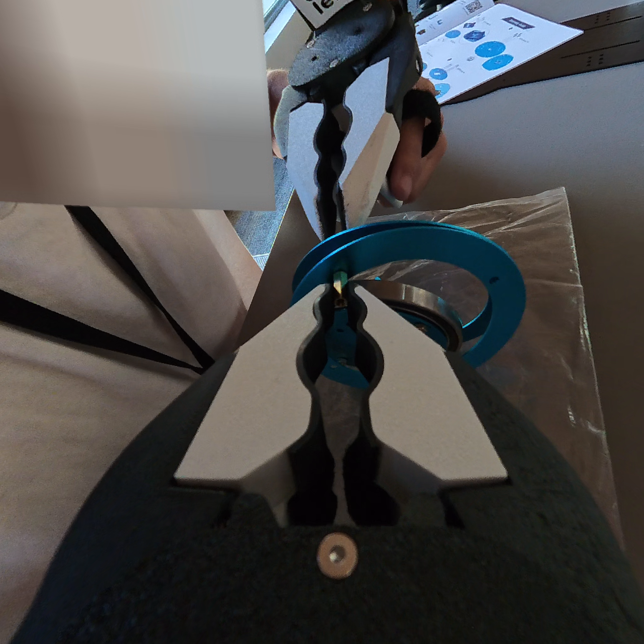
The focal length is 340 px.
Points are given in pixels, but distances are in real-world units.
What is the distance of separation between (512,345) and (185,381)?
24.6 cm

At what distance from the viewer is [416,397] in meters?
0.08

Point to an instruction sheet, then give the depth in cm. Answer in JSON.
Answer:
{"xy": [494, 40], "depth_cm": 43.5}

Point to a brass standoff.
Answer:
(340, 280)

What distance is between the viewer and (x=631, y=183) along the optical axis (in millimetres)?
235

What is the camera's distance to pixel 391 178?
0.622 feet

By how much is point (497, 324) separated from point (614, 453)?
8.4cm

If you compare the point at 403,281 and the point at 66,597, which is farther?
the point at 403,281

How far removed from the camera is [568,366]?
0.18 m

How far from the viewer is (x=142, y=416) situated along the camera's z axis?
24.8 centimetres

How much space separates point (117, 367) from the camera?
24.0 centimetres

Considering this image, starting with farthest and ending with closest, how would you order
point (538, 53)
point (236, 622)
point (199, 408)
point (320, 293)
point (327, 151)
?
point (538, 53), point (327, 151), point (320, 293), point (199, 408), point (236, 622)

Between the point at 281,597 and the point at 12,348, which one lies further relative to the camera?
the point at 12,348

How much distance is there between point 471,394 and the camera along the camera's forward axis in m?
0.08

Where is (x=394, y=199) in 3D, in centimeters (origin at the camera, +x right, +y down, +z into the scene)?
(4.4, -7.2, 19.7)

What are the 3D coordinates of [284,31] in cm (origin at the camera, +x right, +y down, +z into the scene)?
(-31.8, -262.7, 308.6)

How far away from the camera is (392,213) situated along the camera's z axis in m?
0.33

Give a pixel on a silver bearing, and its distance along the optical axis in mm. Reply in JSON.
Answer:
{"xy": [424, 304], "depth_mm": 154}

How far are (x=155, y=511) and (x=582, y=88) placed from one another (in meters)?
0.47

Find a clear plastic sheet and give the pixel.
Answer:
(550, 226)

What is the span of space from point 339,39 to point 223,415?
0.23 metres
